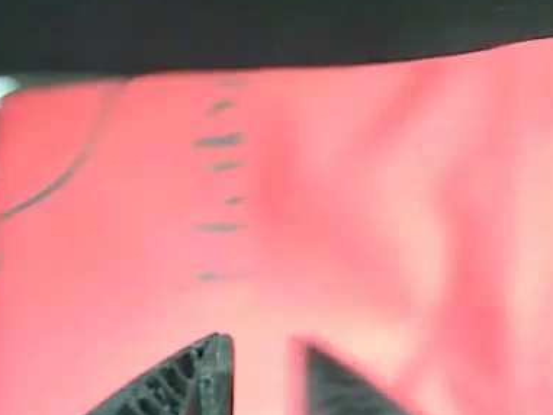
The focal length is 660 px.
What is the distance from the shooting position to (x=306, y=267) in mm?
223

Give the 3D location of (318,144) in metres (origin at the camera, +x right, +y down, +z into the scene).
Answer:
(0.015, -0.022, 0.233)

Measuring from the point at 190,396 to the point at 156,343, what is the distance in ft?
0.357

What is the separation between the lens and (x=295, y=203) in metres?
0.228

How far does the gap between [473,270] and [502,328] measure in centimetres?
2.2

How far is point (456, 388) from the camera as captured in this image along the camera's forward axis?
0.218m

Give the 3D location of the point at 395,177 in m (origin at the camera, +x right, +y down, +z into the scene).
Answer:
(0.041, -0.010, 0.231)

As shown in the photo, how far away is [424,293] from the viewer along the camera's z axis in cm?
22.3

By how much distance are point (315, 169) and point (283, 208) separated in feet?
0.059

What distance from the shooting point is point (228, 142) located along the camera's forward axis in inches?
9.05

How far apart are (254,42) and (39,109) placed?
0.078 meters

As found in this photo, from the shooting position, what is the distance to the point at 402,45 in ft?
0.803

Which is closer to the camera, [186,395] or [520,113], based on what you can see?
[186,395]

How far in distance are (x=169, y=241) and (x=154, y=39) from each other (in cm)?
7.2

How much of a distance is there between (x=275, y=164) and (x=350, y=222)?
0.033 metres

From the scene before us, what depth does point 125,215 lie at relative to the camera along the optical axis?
220 millimetres

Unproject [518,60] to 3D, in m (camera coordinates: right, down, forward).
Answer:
(0.088, -0.053, 0.248)

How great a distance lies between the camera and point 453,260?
227 mm

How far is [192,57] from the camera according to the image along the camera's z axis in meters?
0.234

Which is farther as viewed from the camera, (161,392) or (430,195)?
(430,195)
